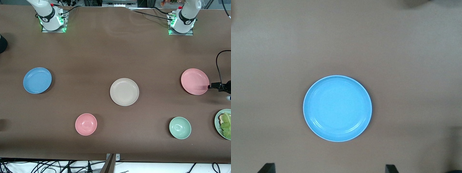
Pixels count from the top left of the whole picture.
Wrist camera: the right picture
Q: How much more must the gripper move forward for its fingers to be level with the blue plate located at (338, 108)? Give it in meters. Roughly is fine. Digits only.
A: 0.39
